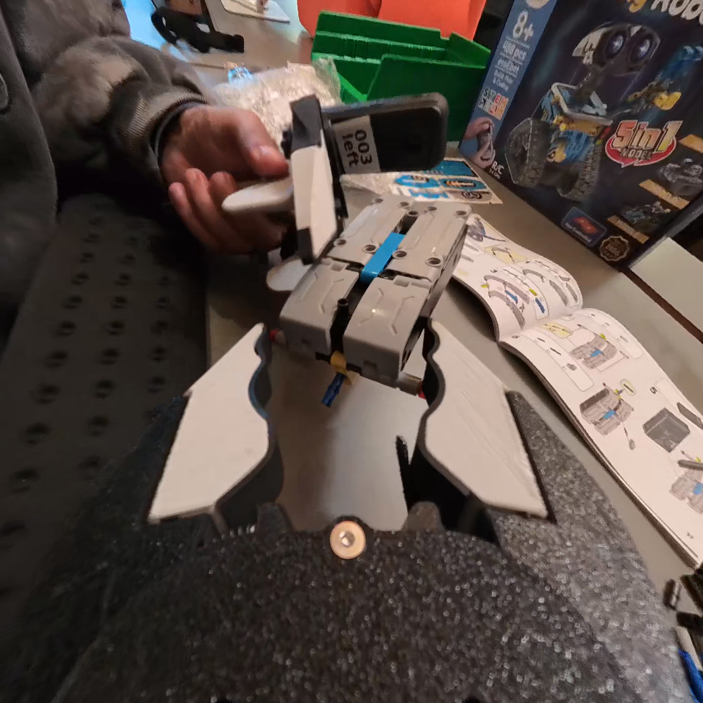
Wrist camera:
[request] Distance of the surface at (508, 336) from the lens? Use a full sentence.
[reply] The surface at (508, 336) appears at a camera distance of 26.9 centimeters.
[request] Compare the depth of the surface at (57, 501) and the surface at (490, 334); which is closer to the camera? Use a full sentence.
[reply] In this photo, of the surface at (57, 501) and the surface at (490, 334), the one closer to the camera is the surface at (57, 501).
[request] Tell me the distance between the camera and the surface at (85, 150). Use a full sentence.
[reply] The surface at (85, 150) is at a depth of 22.9 centimeters.
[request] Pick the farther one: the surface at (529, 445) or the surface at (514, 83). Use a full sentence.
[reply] Between the surface at (529, 445) and the surface at (514, 83), the one lying at greater depth is the surface at (514, 83).
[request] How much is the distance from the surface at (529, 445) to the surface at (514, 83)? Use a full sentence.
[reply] A string stretched from the surface at (529, 445) to the surface at (514, 83) would measure 52.9 centimeters.
